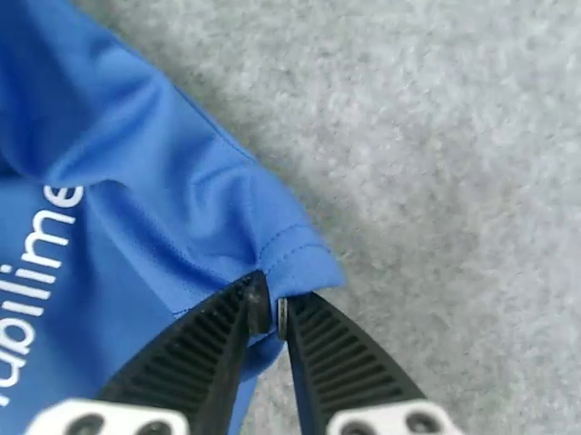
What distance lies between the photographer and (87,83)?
145 mm

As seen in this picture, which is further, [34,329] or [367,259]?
[367,259]

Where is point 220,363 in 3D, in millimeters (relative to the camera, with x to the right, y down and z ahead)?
(-18, 33, 92)

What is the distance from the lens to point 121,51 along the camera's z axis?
0.14 metres

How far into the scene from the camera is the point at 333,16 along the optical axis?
174mm

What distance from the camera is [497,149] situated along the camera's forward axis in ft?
0.66

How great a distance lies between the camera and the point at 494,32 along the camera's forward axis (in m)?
0.19

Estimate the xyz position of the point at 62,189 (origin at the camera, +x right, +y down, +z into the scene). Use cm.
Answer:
(-8.7, -1.0, 15.1)

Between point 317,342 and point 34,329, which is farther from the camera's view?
point 34,329

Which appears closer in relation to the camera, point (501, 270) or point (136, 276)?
point (136, 276)

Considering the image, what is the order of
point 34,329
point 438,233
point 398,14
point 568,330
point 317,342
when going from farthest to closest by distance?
point 568,330
point 438,233
point 398,14
point 34,329
point 317,342

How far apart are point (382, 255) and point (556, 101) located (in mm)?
117

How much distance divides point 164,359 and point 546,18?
22.2 cm

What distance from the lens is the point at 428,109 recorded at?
0.19m

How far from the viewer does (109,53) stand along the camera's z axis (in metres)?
0.14

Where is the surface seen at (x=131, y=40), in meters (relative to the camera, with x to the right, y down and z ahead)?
(-0.065, -0.069, 0.159)

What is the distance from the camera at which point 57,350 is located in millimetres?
154

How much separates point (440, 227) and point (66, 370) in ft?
0.56

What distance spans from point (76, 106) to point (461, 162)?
6.51 inches

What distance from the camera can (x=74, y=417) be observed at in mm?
70

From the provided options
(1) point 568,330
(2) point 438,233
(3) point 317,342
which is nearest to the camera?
(3) point 317,342

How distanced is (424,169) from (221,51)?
0.343ft

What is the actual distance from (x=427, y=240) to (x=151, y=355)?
146 mm
